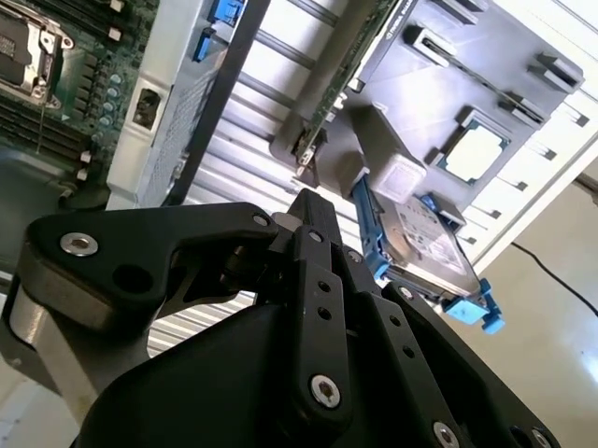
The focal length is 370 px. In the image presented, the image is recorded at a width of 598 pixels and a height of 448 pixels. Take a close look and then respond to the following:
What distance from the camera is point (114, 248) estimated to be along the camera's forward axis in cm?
7.3

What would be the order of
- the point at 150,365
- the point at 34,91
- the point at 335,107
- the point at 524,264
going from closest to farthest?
1. the point at 150,365
2. the point at 335,107
3. the point at 34,91
4. the point at 524,264

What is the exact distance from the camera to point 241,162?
1.253 ft

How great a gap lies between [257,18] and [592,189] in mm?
542

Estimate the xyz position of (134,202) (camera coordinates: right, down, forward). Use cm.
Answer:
(-10.1, -1.3, 22.6)

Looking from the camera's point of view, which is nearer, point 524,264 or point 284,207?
point 284,207

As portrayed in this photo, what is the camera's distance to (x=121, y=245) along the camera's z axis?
75mm

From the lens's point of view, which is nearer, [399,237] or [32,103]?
[399,237]

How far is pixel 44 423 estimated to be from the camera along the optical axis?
3.614 ft

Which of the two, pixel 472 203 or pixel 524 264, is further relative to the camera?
pixel 524 264

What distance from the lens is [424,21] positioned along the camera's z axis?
30.8 centimetres

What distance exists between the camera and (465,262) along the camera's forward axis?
317 millimetres

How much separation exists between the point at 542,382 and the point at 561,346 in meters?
0.281

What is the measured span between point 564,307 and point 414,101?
6.123 ft

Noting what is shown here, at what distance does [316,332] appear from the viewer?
73mm

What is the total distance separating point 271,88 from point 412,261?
20.2 cm

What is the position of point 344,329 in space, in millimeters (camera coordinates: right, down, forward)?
(10, 23, 79)

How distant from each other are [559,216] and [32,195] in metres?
1.716

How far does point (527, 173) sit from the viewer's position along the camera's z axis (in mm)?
385

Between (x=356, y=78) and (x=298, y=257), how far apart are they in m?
0.200

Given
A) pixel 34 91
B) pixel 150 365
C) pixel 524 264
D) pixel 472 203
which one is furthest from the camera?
pixel 524 264

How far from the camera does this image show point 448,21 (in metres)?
0.307

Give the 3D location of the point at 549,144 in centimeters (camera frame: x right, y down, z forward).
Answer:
(25.4, -8.0, 36.9)
